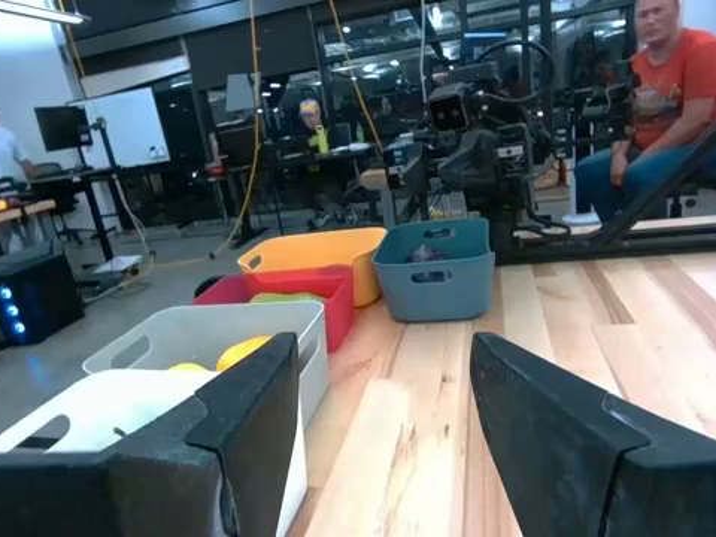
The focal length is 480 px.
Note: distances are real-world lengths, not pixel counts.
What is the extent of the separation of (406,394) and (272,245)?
0.399 metres

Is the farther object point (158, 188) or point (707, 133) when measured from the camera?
point (158, 188)

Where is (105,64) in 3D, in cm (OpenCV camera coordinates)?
(-228.7, -184.0, 426.9)

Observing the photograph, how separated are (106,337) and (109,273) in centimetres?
125.0

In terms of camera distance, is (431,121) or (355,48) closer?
(431,121)

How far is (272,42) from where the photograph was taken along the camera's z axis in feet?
12.331

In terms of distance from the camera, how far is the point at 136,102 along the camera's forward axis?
3.908m

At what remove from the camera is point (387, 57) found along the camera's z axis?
3.681 meters

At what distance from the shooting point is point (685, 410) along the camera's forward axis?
0.369m

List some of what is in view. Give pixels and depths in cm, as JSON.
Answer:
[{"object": "teal basket", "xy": [437, 269], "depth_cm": 54.8}]

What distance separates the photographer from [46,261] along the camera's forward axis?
3.253 m

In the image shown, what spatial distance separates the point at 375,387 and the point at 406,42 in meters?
3.679

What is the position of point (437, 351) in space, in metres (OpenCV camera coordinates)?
(0.083, 0.087, 0.512)

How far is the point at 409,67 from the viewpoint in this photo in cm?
365.8

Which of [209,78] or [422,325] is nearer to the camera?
[422,325]

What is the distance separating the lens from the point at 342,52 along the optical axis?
12.142 ft

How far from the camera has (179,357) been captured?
1.719 ft

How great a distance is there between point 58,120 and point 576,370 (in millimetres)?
4128
